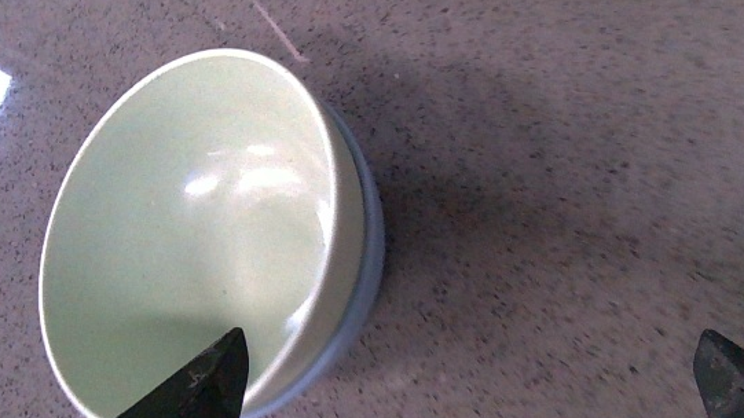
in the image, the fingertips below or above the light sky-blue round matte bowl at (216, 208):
below
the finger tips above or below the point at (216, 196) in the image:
below
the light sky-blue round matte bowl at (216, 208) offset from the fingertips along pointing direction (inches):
5.8
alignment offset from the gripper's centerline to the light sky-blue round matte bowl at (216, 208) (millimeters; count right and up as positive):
[-101, -53]
